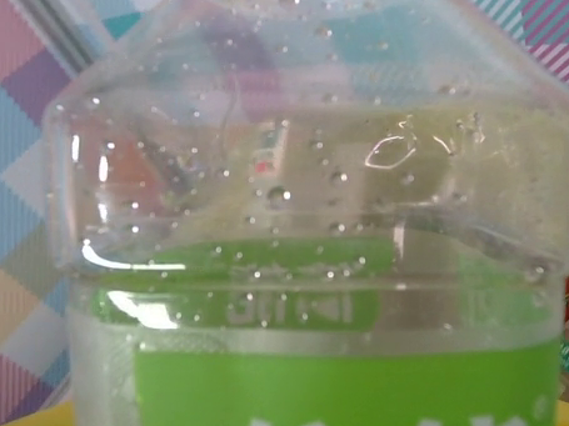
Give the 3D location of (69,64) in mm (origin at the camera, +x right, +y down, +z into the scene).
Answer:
(-313, -217, 722)

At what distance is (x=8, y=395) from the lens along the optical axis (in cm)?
71.9

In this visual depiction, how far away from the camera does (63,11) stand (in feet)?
2.236

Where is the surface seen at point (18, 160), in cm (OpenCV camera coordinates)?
(-37.0, -7.3, 69.0)

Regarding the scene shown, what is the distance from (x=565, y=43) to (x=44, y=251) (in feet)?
2.309

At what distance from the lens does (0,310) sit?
697mm

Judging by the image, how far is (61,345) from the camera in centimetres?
77.5

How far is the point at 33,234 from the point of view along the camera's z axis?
2.355 ft

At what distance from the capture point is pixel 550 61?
379 mm

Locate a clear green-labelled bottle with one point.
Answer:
(318, 287)

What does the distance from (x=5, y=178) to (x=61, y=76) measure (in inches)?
6.55

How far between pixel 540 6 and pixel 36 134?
0.645 meters

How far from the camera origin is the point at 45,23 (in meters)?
0.680

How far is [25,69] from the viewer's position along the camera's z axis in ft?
2.236

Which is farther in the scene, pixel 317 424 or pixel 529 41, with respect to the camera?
pixel 529 41

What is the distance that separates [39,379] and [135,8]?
0.559m
